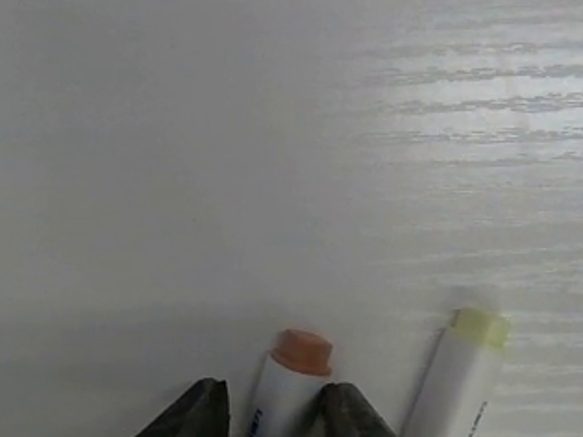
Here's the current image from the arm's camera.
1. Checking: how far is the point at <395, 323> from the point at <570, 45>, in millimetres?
Close to 65mm.
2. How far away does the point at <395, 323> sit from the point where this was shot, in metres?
Somewhere near 0.148m.
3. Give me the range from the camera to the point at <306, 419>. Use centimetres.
Close to 14.2cm.
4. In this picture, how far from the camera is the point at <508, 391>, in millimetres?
Around 146mm.
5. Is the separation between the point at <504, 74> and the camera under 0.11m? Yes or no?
No
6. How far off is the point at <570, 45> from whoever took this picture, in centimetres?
Somewhere near 14.8cm.
